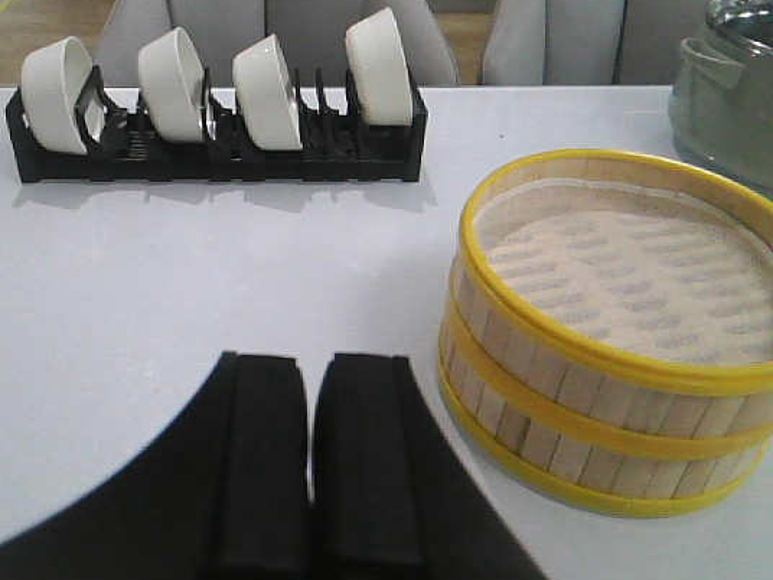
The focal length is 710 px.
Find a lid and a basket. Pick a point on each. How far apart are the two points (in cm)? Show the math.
Lid: pixel (739, 15), depth ≈ 75.2 cm
Basket: pixel (607, 328), depth ≈ 43.0 cm
Offset across the image ≈ 40.0 cm
Depth offset = 75.2 - 43.0 = 32.2 cm
Total distance = sqrt(offset across the image^2 + depth offset^2) = sqrt(40.0^2 + 32.2^2) = 51.4 cm
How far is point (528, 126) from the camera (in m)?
0.842
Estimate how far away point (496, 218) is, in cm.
48.9
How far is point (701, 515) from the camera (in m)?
0.433
